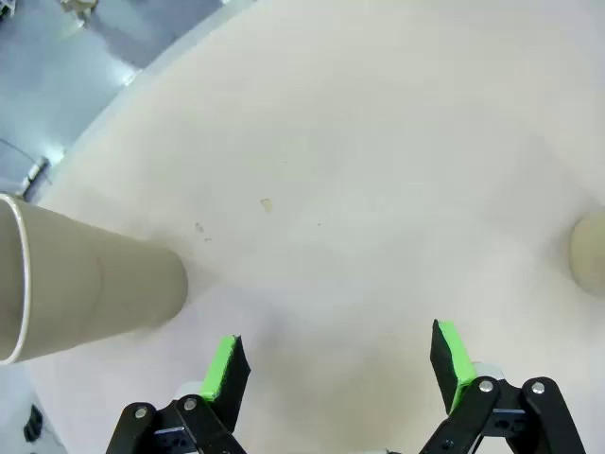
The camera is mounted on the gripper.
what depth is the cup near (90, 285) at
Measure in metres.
0.149
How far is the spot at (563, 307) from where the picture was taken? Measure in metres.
0.201
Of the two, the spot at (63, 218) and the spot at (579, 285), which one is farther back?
spot at (579, 285)
